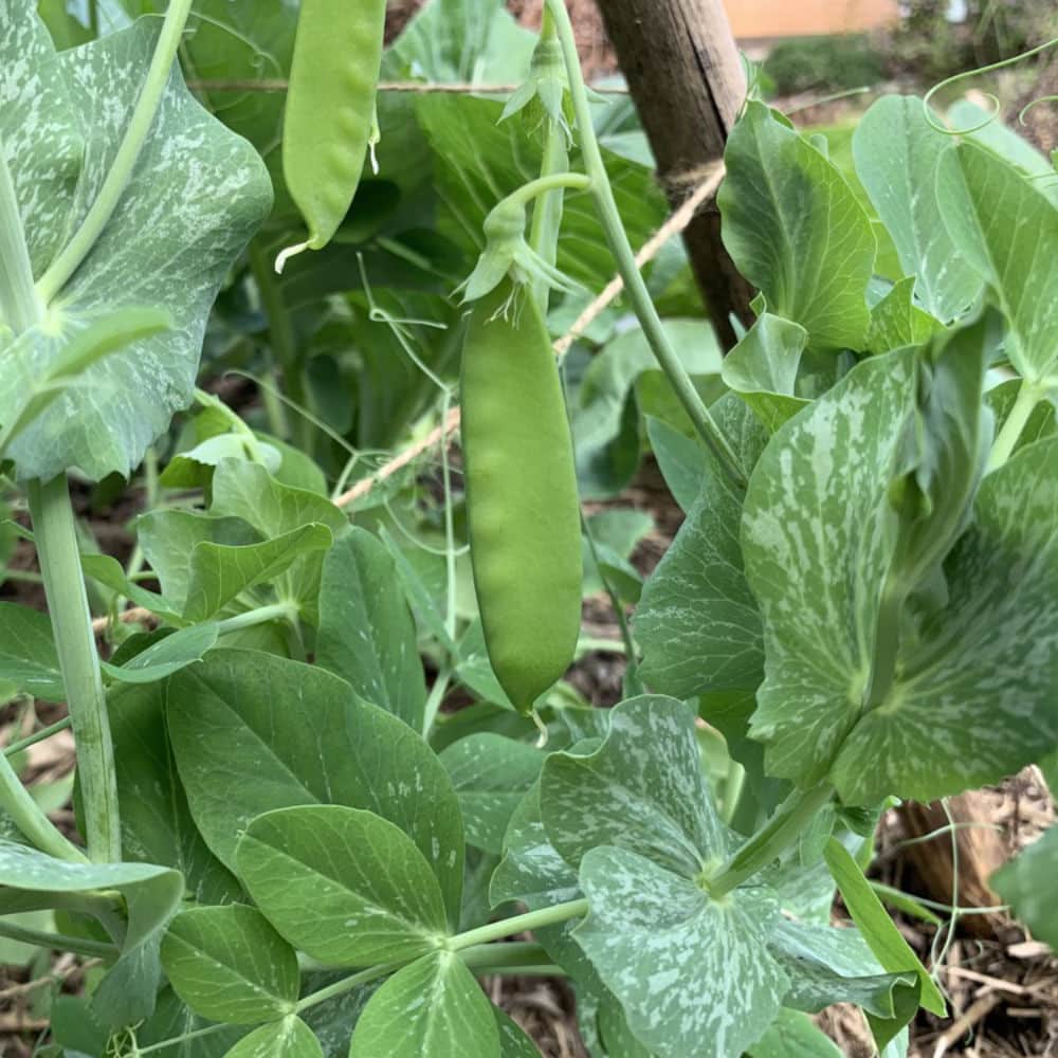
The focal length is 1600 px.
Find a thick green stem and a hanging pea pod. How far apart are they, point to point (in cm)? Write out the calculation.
Thick green stem: at (78, 666), depth ≈ 31.2 cm
Hanging pea pod: at (520, 494), depth ≈ 29.8 cm
Gap in the image plane ≈ 9.2 cm
Depth gap = 31.2 - 29.8 = 1.4 cm
Straight-line distance = √(gap in the image plane² + depth gap²) = √(9.2² + 1.4²) = 9.3 cm
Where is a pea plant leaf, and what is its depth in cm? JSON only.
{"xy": [824, 559], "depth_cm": 26.9}
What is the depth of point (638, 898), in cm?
28.1
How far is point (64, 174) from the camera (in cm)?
32.2
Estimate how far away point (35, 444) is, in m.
0.31
